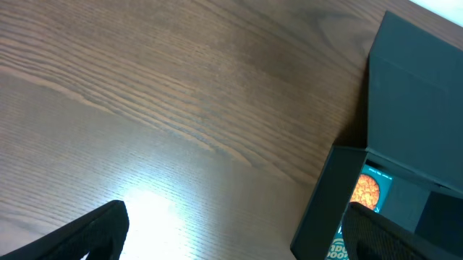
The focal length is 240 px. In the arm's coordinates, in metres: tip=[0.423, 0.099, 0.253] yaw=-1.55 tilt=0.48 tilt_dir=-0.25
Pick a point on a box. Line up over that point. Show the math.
Box: at (410, 148)
Where the gripper would land: (208, 153)
Gap right in the image ≈ 0.274 m
Gap up in the image ≈ 0.012 m
Image right, in the arm's axes = (cos(yaw), sin(yaw)) = (cos(-1.55), sin(-1.55)) = (0.021, -1.000)
Image up, in the arm's axes = (-sin(yaw), cos(yaw)) = (1.000, 0.021)
Move = gap right · image right + gap up · image up = 0.274 · (0.021, -1.000) + 0.012 · (1.000, 0.021) = (0.018, -0.274) m
Goal = tip + move = (0.423, 0.099) + (0.018, -0.274) = (0.441, -0.175) m
Length of the move = √(0.018² + (-0.274)²) = 0.275 m
Lined up before moving (within 0.02 m)? 0.275 ≥ 0.02, so no
